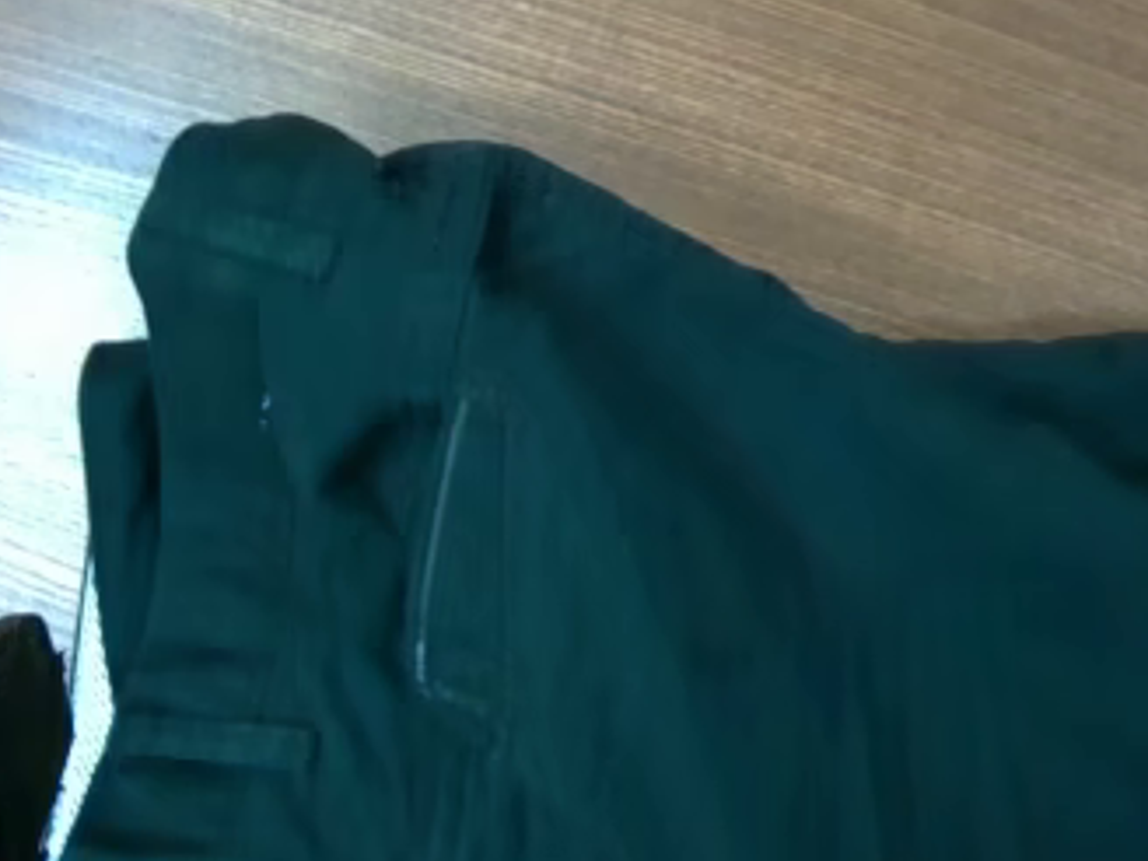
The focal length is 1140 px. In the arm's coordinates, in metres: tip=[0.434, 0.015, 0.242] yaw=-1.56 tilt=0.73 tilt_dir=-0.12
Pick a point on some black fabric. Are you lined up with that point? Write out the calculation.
Black fabric: pixel (649, 589)
Spot straight below the gripper: (523, 610)
Gap right in the image ~ 0.035 m
Gap up in the image ~ 0.007 m
Image right, in the arm's axes = (cos(yaw), sin(yaw)) = (cos(-1.56), sin(-1.56)) = (0.011, -1.000)
Image up, in the arm's axes = (-sin(yaw), cos(yaw)) = (1.000, 0.011)
Move = gap right * image right + gap up * image up = 0.035 * (0.011, -1.000) + 0.007 * (1.000, 0.011) = (0.007, -0.035) m
Goal = tip + move = (0.434, 0.015) + (0.007, -0.035) = (0.441, -0.020) m
Distance to move = sqrt(0.007**2 + (-0.035)**2) = 0.036 m
Lined up (within 0.02 m)? 0.036 >= 0.02, so no
